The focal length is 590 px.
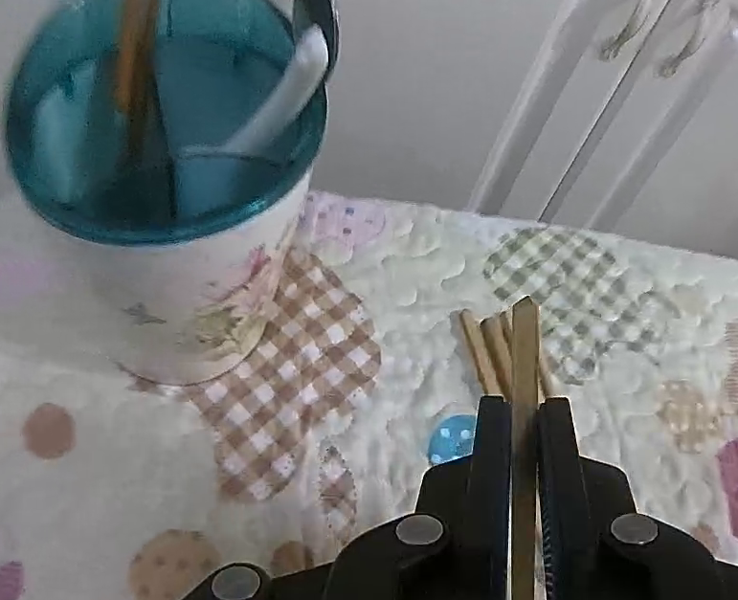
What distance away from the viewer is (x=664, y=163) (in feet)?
2.059

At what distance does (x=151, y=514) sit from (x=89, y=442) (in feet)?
0.142

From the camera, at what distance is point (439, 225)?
1.151ft

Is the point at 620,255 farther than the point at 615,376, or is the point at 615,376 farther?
the point at 620,255

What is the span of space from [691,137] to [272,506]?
608 mm

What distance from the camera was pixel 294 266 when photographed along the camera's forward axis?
1.032ft

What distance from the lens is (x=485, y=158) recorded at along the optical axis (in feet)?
2.040

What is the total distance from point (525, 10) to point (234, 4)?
0.347 metres

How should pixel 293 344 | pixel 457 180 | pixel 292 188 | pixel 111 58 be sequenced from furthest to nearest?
pixel 457 180 → pixel 293 344 → pixel 111 58 → pixel 292 188

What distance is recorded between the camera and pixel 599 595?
0.221ft

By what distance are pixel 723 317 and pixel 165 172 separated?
1.163 feet

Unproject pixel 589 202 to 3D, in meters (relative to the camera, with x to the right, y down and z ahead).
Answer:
(0.269, -0.122, 0.684)

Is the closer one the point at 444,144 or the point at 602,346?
the point at 602,346

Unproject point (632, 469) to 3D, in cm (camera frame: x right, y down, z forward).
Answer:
(13.2, 9.0, 27.5)

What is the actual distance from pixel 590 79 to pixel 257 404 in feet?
1.522

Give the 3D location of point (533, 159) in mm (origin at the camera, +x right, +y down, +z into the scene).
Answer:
(179, -157, 623)

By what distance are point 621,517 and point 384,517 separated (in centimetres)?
18.0

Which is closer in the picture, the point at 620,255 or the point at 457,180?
the point at 620,255

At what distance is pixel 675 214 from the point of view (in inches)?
27.78

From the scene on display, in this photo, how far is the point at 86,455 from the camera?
0.769 ft

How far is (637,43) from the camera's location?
0.491 m

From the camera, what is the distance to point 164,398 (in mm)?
259

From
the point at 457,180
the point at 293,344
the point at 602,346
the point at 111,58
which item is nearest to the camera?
the point at 111,58
